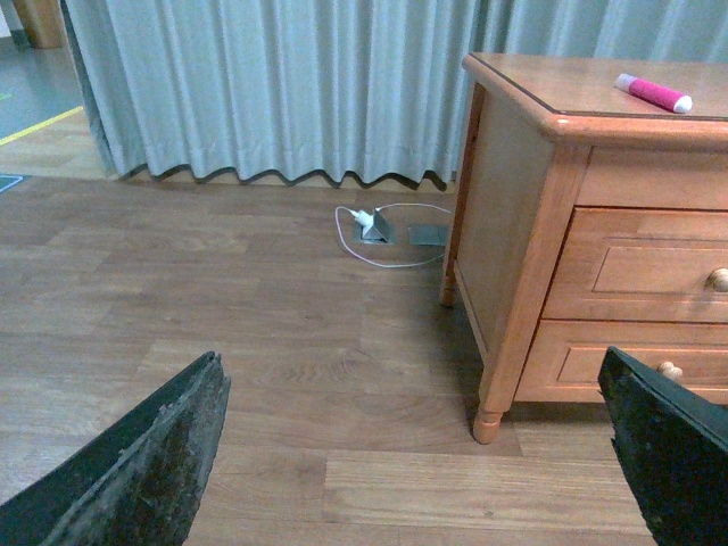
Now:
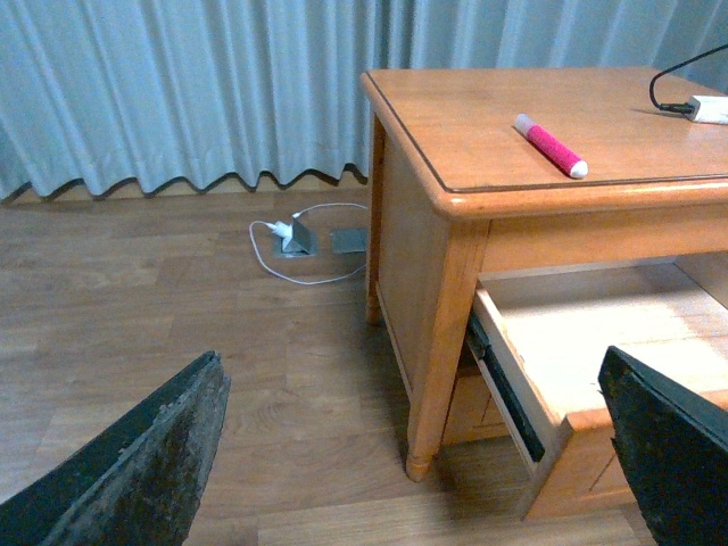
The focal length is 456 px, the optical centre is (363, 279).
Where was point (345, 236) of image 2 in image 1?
[422, 231]
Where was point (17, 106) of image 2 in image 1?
[148, 95]
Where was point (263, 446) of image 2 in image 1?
[335, 393]
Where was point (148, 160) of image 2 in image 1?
[248, 151]
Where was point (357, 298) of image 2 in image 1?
[431, 284]
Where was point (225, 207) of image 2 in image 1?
[311, 198]
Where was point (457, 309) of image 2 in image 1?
[549, 241]
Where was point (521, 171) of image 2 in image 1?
[624, 107]
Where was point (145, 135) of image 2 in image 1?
[248, 129]
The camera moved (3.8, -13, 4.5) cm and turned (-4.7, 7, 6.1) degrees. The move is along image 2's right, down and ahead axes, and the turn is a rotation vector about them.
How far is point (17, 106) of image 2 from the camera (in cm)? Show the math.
Same point in image 1: (148, 95)
Lens distortion: small
Corrected for the turn = (148, 95) rotated by (4.7, -7, -6.1) degrees = (42, 64)
Parallax in y = 64 - 106 = -42 px
Pixels from centre = 64 - 279 = -215 px
Depth = (focal length * move down - pixels from centre * move ahead) / parallax = (456 * (-13) - (-215) * 4.5) / (-42) = (-5928 - (-967.5)) / (-42) = -4960.5 / (-42) = 118.1 cm
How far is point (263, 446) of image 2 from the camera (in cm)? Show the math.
Same point in image 1: (335, 393)
Lens distortion: small
Corrected for the turn = (335, 393) rotated by (4.7, -7, -6.1) degrees = (290, 361)
Parallax in y = 361 - 446 = -85 px
Pixels from centre = 361 - 279 = 82 px
Depth = (focal length * move down - pixels from centre * move ahead) / parallax = (456 * (-13) - 82 * 4.5) / (-85) = (-5928 - 369) / (-85) = -6297 / (-85) = 74.1 cm
